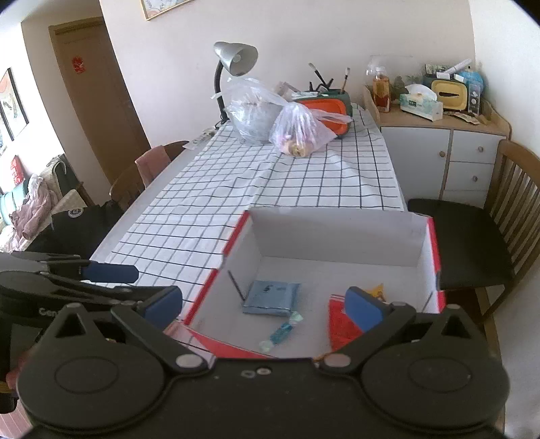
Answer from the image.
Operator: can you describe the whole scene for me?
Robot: a black gripper reaches over an open white box with red edges, which has a few small colourful packets inside. the box sits on a table with a white grid-patterned cover, with plastic bags and a desk lamp at the far end. around it there's a dark-seated wooden chair, a wood-topped cabinet with things on it, and a brown door at the back left.
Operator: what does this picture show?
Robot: a black gripper over a checked table, with an open red-edged white box holding a few small packets.
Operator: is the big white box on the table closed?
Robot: no, it's open at the top.
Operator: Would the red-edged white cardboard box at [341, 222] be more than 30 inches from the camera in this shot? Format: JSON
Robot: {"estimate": false}
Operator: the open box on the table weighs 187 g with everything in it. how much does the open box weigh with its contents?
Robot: 187 g
